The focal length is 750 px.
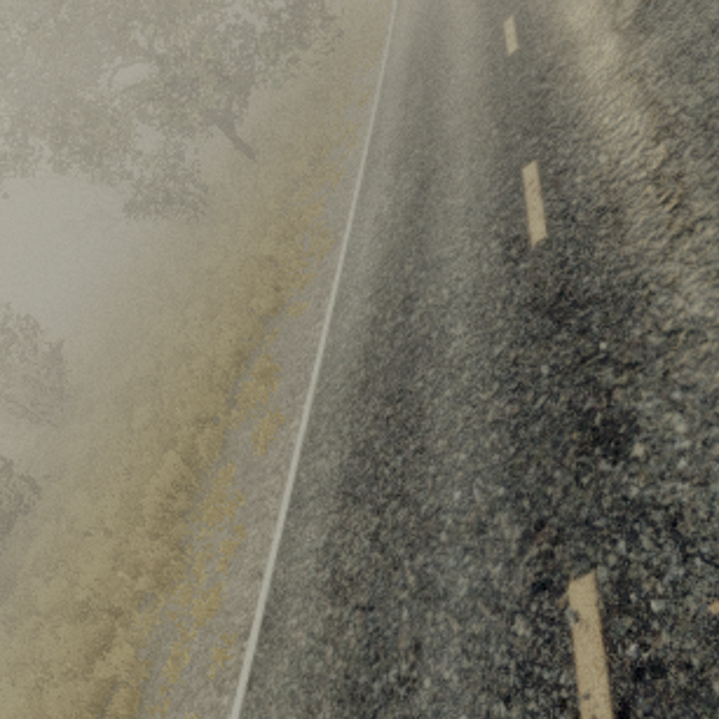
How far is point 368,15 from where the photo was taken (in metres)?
25.9

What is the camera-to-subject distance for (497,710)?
173 inches

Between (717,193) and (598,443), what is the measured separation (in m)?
2.10

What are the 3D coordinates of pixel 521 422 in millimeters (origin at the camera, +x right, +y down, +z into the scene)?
(1173, 445, 5690)

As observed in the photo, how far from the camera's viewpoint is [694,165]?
19.4ft

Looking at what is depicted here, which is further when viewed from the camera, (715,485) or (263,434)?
(263,434)

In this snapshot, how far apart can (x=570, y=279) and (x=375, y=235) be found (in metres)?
4.95

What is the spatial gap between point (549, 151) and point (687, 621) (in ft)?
17.6

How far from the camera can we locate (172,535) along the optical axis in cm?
1057

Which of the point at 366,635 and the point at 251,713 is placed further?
the point at 251,713

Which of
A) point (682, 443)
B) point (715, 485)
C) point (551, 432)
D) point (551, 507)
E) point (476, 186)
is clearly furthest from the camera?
point (476, 186)

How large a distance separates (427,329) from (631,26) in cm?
407

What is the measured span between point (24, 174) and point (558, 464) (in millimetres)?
20271

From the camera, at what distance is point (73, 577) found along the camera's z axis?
12.4 metres

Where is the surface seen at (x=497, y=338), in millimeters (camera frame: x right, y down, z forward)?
(1174, -207, 6602)

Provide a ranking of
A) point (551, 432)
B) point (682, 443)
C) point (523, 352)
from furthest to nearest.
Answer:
point (523, 352), point (551, 432), point (682, 443)

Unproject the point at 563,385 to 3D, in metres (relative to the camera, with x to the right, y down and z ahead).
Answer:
(1.45, 0.16, 5.56)

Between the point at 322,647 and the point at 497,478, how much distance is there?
6.51 ft

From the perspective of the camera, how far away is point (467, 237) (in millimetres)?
8264

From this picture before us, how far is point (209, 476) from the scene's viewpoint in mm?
10976

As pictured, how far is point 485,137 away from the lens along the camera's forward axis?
377 inches

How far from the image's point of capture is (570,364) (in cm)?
563

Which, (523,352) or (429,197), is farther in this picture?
(429,197)
